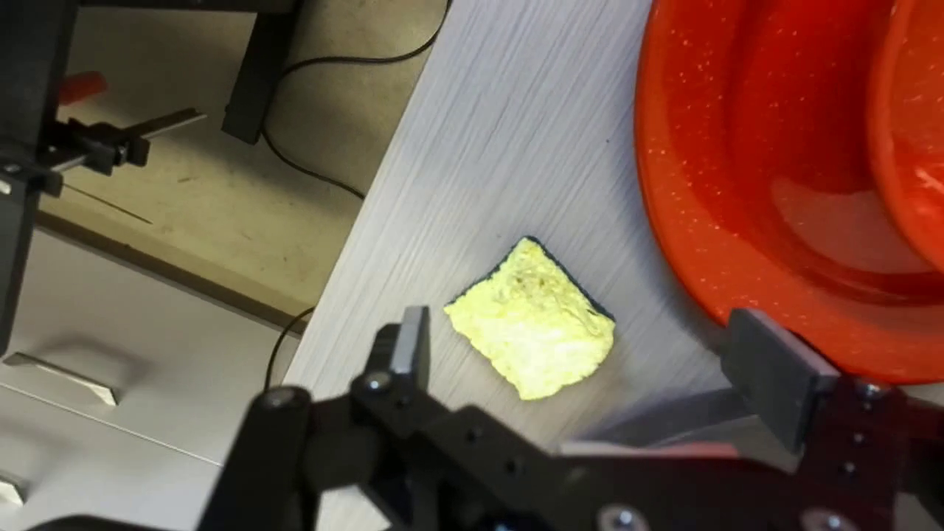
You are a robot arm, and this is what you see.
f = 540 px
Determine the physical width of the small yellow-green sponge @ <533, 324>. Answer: About 0.065 m.
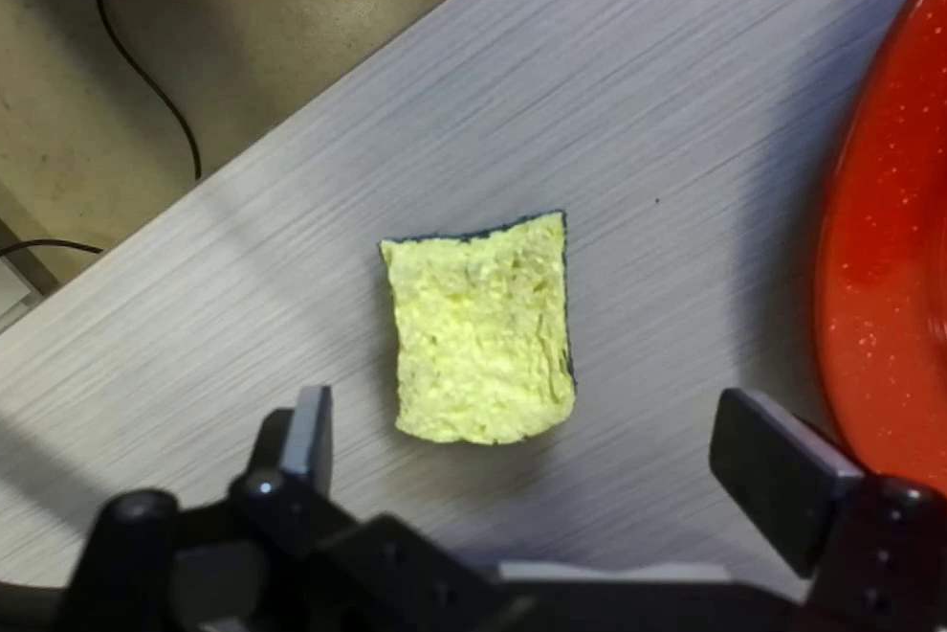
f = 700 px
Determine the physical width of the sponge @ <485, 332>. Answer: About 0.048 m.
